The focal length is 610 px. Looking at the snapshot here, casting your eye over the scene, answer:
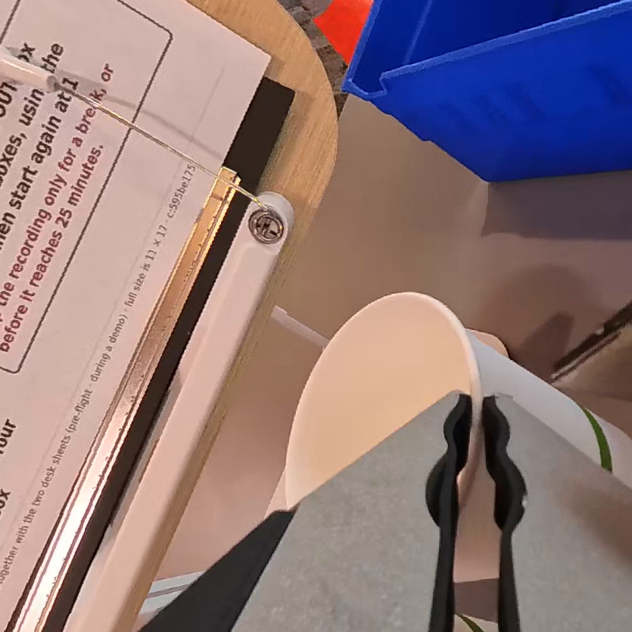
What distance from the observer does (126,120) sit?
230mm

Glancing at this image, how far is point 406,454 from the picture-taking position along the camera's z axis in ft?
0.342

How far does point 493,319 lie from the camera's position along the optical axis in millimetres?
338

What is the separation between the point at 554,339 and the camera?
0.972ft

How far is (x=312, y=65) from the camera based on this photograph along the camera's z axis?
0.260 metres

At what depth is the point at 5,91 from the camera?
0.246 m
